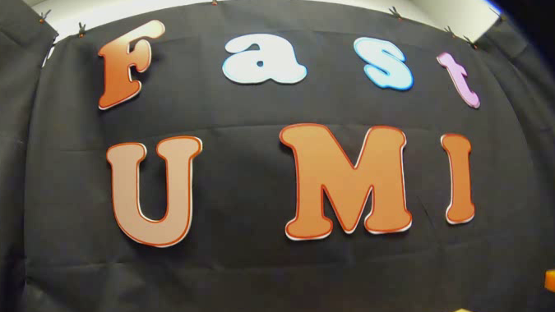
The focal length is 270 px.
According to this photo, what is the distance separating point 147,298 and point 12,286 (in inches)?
18.22

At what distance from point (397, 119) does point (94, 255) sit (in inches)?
40.64

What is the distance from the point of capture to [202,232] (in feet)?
2.01

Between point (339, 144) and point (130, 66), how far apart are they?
702mm

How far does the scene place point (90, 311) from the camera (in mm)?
495

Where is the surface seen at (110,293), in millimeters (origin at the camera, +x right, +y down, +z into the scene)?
(-463, 439, 538)

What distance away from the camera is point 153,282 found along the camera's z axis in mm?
576

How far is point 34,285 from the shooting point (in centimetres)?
45.4

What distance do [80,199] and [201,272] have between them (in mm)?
440

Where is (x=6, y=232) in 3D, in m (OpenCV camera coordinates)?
(-0.795, 0.213, 0.439)

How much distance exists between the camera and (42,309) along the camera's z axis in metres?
0.43

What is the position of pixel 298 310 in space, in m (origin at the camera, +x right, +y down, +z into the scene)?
(0.085, 0.459, 0.599)

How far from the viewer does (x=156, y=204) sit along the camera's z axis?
0.62 m

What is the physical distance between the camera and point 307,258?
63.3 cm

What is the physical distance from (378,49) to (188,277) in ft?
3.41

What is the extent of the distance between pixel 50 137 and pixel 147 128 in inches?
14.11

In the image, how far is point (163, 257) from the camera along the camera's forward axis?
593mm

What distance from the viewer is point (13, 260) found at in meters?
0.43
